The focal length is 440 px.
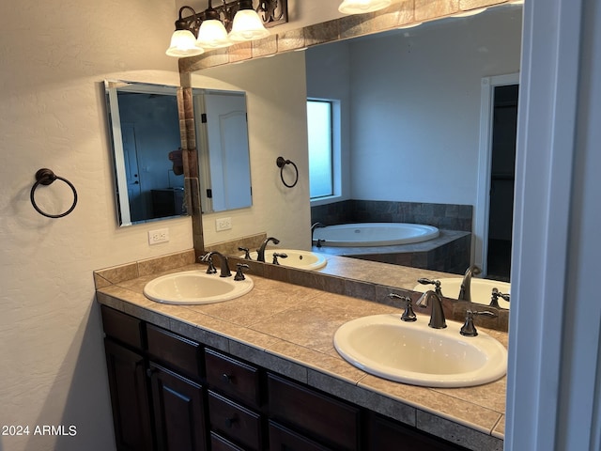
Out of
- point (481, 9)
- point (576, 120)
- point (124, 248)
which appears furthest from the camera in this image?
point (124, 248)

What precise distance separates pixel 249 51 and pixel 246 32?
212 millimetres

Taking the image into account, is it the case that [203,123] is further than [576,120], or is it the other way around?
[203,123]

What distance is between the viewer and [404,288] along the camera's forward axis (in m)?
1.69

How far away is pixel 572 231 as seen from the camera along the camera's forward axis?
48 cm

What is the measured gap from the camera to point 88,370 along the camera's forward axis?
2133 mm

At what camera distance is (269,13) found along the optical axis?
1.93 meters

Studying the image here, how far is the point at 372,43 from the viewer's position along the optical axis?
172cm

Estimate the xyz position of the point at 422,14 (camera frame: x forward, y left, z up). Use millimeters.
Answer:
(1535, -425, 736)

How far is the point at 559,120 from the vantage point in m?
0.48

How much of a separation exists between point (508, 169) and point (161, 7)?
6.16 feet

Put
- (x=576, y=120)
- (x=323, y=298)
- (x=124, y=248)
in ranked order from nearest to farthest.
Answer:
(x=576, y=120) < (x=323, y=298) < (x=124, y=248)

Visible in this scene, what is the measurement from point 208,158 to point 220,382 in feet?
4.16

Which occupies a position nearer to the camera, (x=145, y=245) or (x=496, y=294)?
(x=496, y=294)

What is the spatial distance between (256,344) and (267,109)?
1.25m

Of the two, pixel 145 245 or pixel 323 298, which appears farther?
pixel 145 245

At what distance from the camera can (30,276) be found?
6.22 feet

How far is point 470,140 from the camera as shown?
5.24 ft

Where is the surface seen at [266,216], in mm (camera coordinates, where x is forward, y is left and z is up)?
(2258, 176, 46)

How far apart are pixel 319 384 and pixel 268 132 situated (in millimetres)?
1346

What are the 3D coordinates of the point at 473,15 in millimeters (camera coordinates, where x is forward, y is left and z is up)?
(1462, -576, 698)

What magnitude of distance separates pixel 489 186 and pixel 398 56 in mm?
602

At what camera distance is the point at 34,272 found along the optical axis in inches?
75.0
